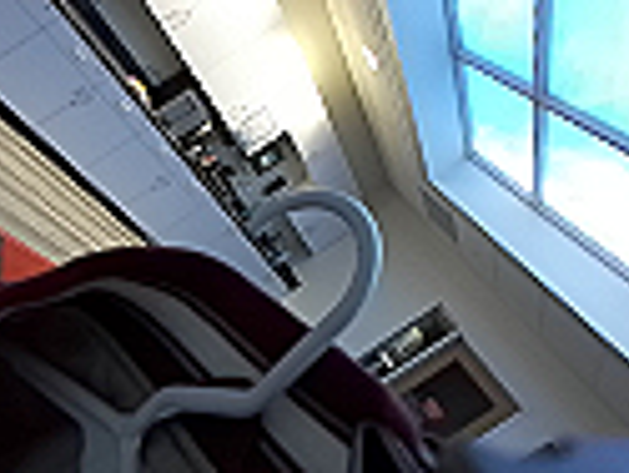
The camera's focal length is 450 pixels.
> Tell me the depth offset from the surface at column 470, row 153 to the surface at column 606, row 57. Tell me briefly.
I'd say -1.97 m.
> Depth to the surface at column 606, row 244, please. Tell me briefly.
I'd estimate 3.67 m.
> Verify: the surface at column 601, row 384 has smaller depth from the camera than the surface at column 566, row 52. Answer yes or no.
No
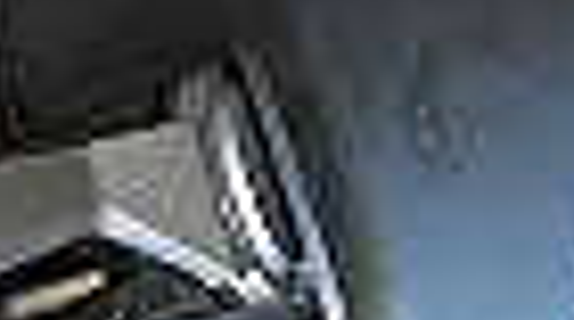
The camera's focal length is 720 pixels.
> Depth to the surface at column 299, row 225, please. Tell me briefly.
I'd estimate 0.41 m.
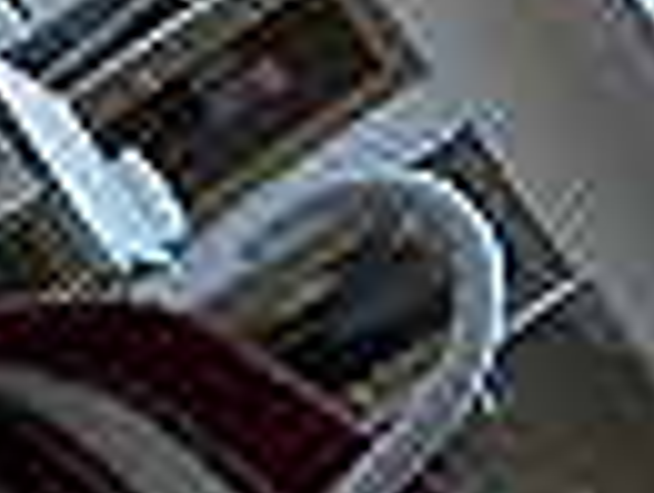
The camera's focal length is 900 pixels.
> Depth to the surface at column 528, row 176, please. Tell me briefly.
I'd estimate 3.81 m.
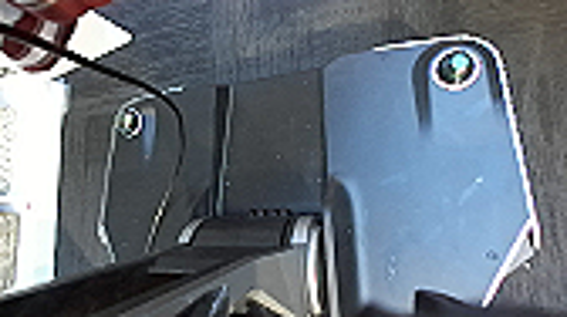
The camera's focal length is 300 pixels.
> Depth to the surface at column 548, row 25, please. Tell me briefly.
I'd estimate 0.58 m.
